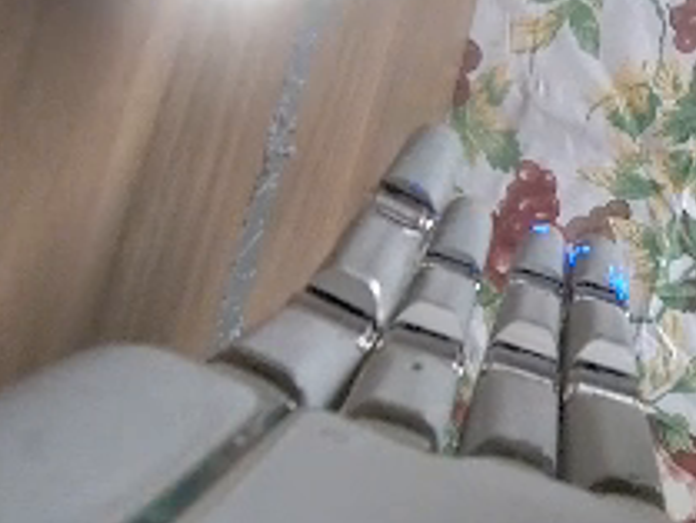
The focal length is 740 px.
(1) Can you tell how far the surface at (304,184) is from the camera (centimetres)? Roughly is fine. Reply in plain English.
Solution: The surface at (304,184) has a depth from the camera of 32 centimeters.
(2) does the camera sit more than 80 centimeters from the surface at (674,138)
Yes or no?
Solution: No
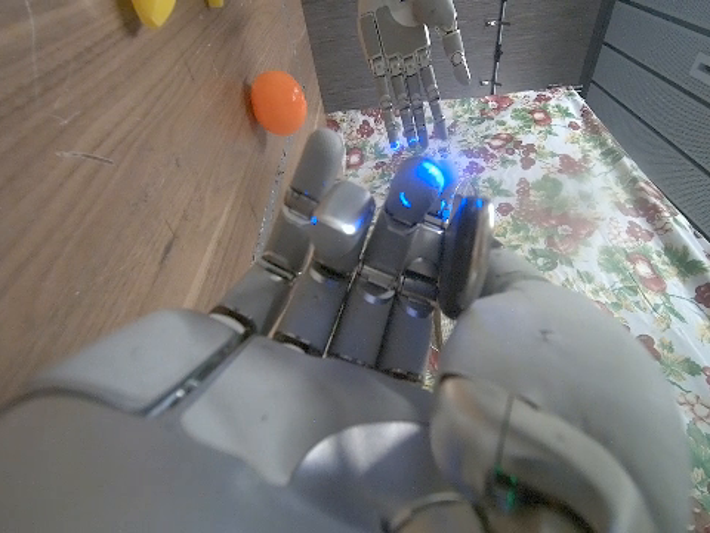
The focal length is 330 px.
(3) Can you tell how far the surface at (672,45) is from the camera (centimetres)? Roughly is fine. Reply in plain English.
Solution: The surface at (672,45) has a depth from the camera of 132 centimeters.
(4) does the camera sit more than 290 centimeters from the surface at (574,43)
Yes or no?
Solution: No
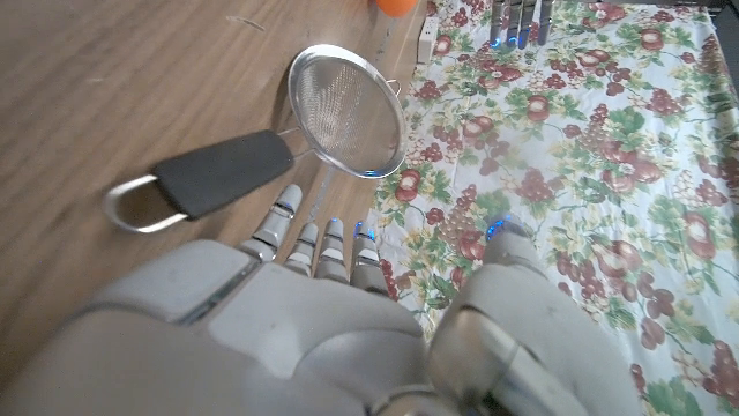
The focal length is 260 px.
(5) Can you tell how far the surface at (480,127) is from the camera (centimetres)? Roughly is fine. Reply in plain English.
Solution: The surface at (480,127) has a depth from the camera of 71 centimeters.
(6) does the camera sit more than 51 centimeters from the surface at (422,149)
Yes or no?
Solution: Yes
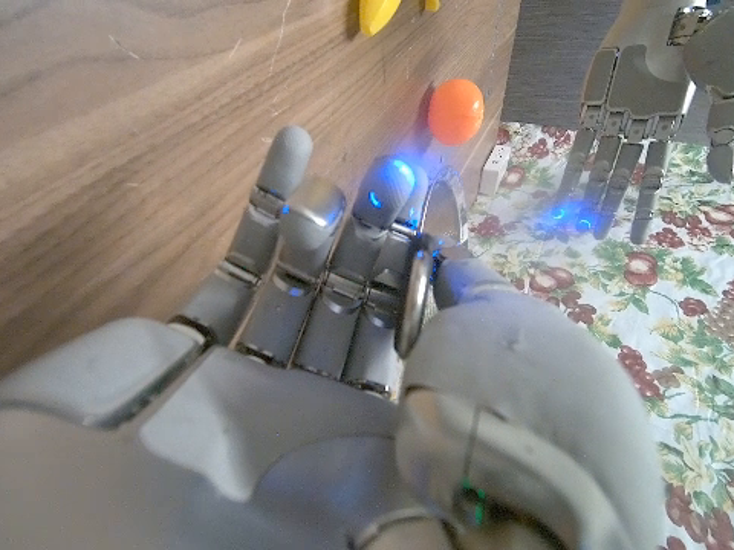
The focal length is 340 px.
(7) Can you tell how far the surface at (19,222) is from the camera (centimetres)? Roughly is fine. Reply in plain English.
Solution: The surface at (19,222) has a depth from the camera of 13 centimeters.
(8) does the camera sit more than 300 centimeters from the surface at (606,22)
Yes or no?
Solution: No
